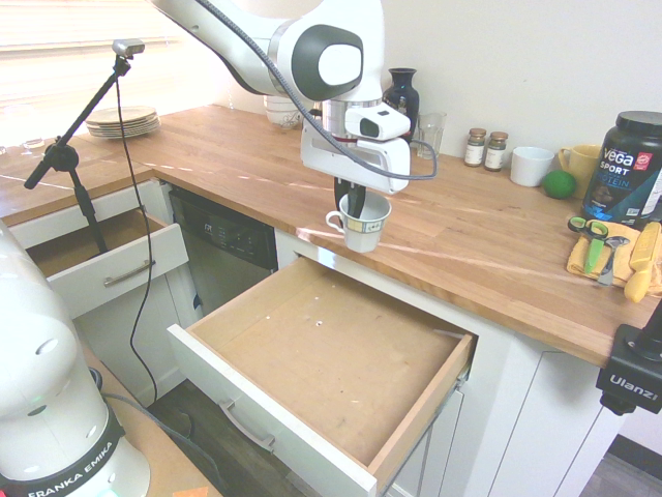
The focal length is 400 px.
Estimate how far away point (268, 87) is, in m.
0.53
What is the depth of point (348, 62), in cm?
49.2
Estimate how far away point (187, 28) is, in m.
0.47
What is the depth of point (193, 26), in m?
0.47
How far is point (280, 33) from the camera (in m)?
0.48
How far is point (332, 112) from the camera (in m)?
0.57
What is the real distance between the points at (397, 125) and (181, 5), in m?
0.30
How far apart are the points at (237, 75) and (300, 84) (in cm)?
12.6
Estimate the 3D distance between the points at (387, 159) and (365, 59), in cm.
13.3
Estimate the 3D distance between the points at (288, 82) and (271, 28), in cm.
7.4
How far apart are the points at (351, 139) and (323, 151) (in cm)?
7.2
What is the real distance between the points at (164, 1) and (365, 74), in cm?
25.4
